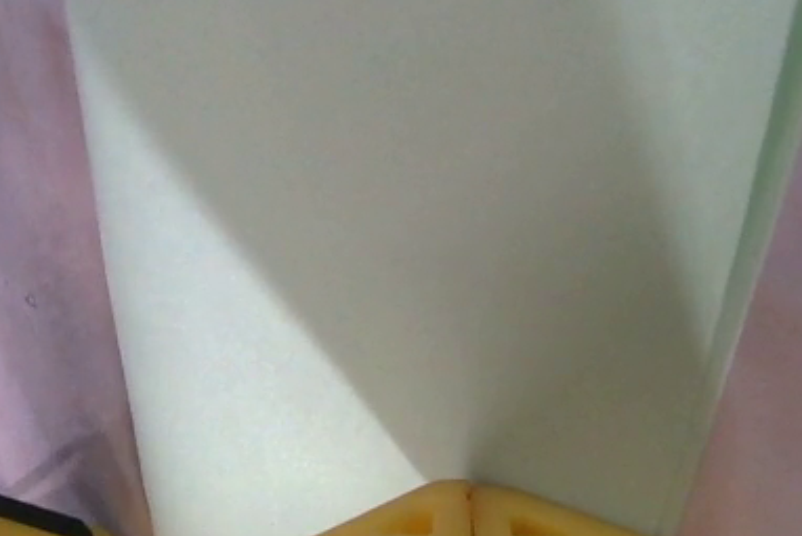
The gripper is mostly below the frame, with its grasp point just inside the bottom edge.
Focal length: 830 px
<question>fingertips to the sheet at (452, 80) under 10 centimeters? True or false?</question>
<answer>True</answer>
